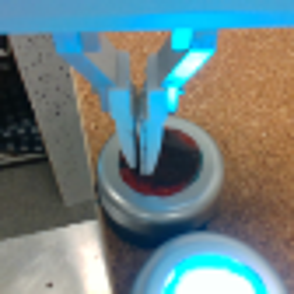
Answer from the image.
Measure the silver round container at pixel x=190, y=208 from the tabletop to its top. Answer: 4.0 centimetres.
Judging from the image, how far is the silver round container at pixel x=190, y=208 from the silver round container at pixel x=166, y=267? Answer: 3.3 centimetres.
